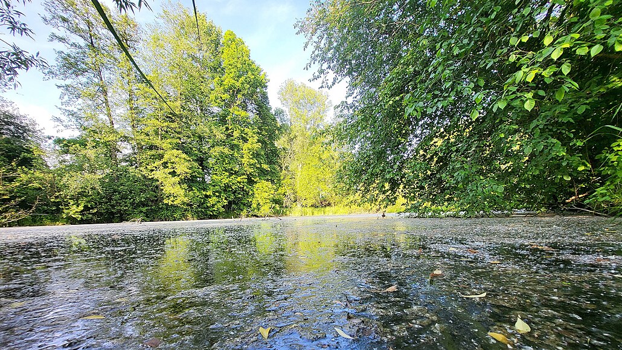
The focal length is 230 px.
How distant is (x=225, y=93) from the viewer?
1269cm

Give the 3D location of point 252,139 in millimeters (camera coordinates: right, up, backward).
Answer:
(-3303, 2019, -12820)

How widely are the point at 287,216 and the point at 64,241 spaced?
36.3 feet

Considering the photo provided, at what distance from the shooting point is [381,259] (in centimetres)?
155

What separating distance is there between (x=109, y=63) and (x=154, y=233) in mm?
10932

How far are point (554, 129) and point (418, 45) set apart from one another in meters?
1.77

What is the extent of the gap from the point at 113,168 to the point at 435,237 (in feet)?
40.5

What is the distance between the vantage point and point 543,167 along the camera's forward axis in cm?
223

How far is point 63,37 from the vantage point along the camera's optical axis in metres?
9.61

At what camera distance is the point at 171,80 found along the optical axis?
1077 cm

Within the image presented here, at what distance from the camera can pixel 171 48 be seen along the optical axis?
1130 cm

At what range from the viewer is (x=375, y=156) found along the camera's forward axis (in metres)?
3.66

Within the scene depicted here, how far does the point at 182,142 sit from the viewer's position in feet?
39.4

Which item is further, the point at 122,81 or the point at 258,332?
the point at 122,81

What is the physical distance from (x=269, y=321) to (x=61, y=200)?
41.2 ft

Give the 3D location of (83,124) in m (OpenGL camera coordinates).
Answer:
(-9.92, 2.18, -9.84)

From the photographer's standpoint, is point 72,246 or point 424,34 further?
point 424,34

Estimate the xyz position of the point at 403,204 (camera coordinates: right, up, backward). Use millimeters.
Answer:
(1432, -451, -3518)

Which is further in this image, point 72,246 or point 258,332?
point 72,246

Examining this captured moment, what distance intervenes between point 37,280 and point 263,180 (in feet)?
41.0

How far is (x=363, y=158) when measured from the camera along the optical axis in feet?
12.5

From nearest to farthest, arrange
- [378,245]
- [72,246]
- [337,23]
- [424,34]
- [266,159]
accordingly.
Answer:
1. [378,245]
2. [72,246]
3. [424,34]
4. [337,23]
5. [266,159]

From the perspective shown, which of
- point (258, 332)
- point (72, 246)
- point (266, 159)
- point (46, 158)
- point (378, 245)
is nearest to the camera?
point (258, 332)
